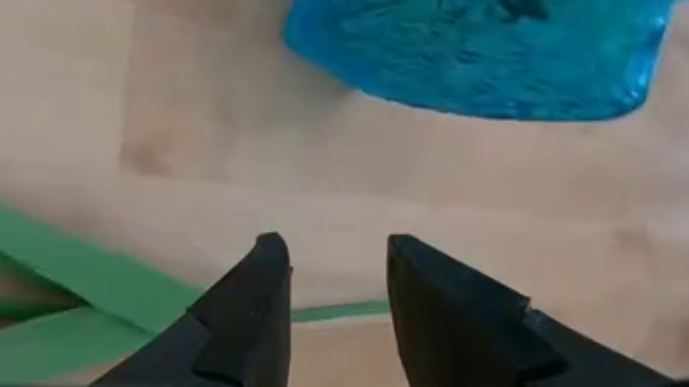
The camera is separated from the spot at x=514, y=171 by 28.0 cm.
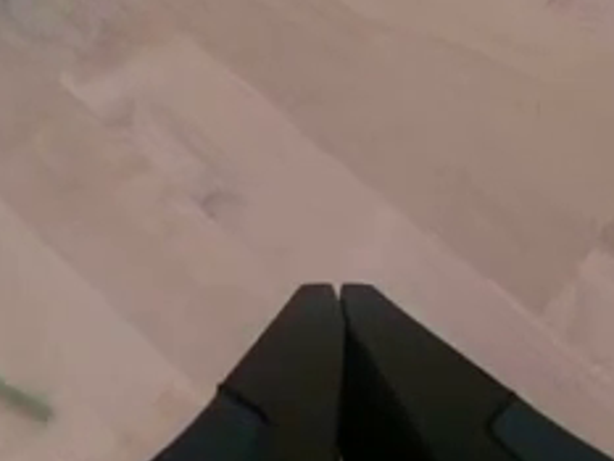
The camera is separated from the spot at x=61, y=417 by 29.7 cm.
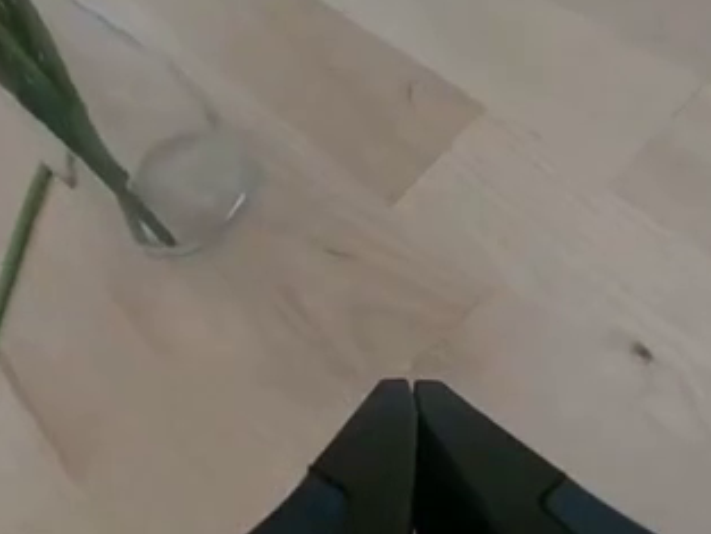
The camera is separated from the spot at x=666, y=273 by 21.4 cm.
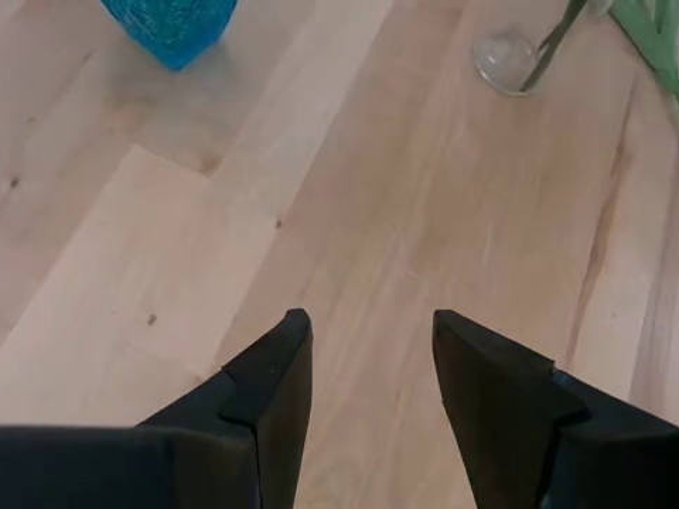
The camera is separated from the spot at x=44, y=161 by 24.2 cm.
